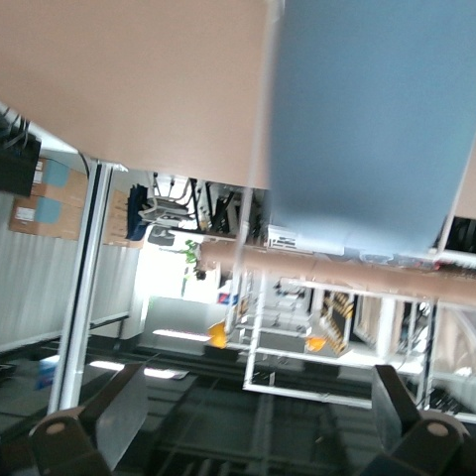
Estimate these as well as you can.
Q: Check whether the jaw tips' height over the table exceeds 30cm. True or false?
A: false
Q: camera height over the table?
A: The camera is at 17.9cm.
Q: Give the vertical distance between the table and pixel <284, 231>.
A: It's 16.0cm up.
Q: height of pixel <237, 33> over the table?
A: Its height is 0.0cm.
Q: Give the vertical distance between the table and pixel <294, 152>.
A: It's 12.1cm up.
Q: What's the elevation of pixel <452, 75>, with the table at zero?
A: It's 7.3cm up.
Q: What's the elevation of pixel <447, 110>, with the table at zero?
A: It's 9.1cm up.
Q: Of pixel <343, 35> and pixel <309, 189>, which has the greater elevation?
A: It's pixel <309, 189>.
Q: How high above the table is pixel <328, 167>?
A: Its height is 12.6cm.
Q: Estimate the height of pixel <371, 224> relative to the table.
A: Its height is 15.0cm.
